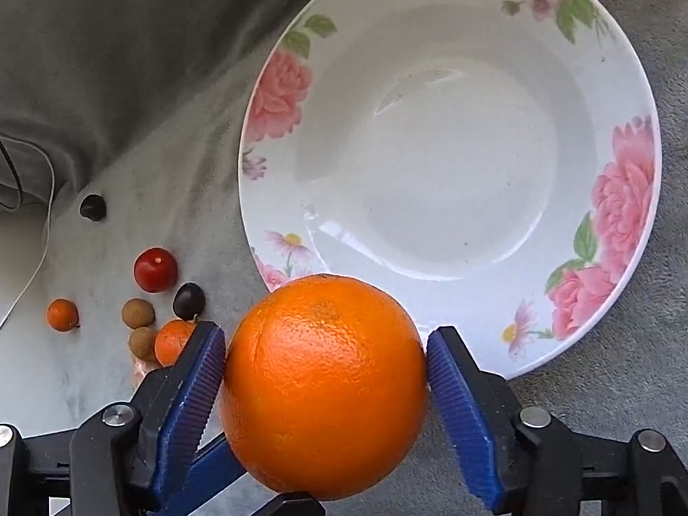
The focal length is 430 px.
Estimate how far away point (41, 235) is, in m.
0.497
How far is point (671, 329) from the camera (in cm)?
11.6
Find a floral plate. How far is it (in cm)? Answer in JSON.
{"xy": [451, 135], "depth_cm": 17.1}
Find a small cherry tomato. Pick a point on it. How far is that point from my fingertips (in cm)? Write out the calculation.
Where the fingertips would meet: pixel (324, 340), depth ≈ 12.9 cm
Small cherry tomato: pixel (155, 270), depth ≈ 27.3 cm
Forward = object depth − fingertip depth = 27.3 − 12.9 = 14.4 cm
Right of the fingertips ≈ -11.4 cm
Down from the fingertips ≈ -0.5 cm
Total distance = √(forward² + right² + down²) = √(14.4² + (-11.4)² + (-0.5)²) = 18.4 cm
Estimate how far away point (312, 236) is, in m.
0.197
